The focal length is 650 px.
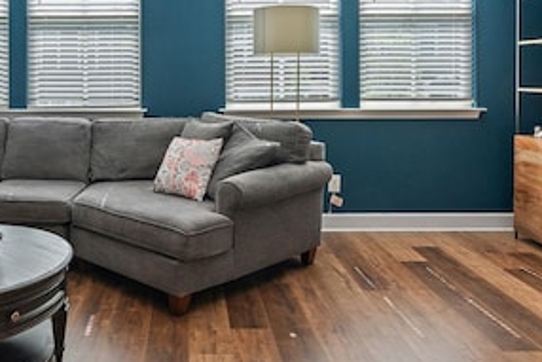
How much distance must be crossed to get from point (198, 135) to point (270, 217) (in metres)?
0.77

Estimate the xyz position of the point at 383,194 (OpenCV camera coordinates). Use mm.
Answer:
(859, 84, 5305)

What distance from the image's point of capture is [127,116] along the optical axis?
4.98 meters

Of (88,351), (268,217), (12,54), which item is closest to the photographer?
(88,351)

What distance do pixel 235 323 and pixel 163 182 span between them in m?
1.06

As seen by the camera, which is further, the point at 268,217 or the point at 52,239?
the point at 268,217

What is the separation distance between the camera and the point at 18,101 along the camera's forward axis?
4.89 m

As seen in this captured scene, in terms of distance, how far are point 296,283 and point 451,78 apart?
7.52 ft

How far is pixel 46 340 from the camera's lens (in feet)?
9.52

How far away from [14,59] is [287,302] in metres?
2.89

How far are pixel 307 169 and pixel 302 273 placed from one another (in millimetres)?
646

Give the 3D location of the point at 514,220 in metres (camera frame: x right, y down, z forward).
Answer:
(1.77, 0.27, 5.17)

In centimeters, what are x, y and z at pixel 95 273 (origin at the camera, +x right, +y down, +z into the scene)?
(-110, 58, 405)

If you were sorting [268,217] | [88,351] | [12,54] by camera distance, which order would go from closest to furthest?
[88,351] → [268,217] → [12,54]

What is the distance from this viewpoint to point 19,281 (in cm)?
242

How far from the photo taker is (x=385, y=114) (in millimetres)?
5176

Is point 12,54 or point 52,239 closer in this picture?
point 52,239

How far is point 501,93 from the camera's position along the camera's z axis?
5318 millimetres

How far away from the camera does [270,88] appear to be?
5098mm

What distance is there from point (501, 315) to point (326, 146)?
6.58ft

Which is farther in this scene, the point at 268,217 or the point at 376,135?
the point at 376,135

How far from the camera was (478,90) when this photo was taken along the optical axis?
5294 millimetres

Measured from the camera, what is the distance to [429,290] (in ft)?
12.9
